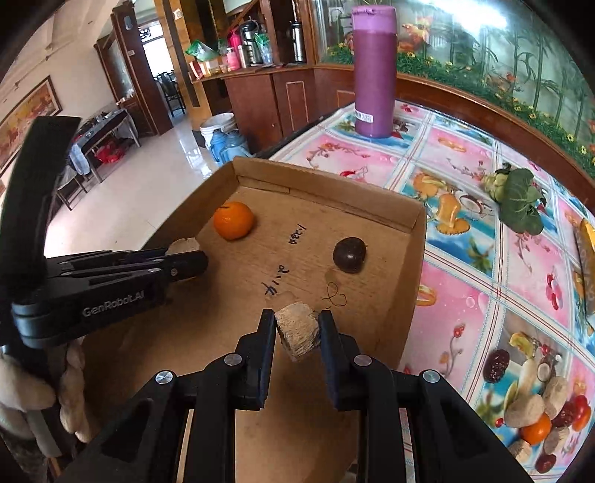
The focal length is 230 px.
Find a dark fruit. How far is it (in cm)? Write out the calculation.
Location: (349, 255)
Opposite edges: (345, 272), (354, 236)
Apparent size = sqrt((354 - 345)^2 + (272 - 236)^2) = 37 px
True size: about 2.8 cm
Distance = focal length * true size / apparent size = 230 * 2.8 / 37 = 17.4 cm
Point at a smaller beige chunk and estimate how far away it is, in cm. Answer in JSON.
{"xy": [298, 331], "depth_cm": 11.0}
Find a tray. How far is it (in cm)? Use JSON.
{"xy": [327, 182], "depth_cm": 19.2}
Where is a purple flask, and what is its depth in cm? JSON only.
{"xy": [374, 71], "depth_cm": 21.9}
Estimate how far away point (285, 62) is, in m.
1.01
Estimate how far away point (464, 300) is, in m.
0.15
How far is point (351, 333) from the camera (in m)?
0.15
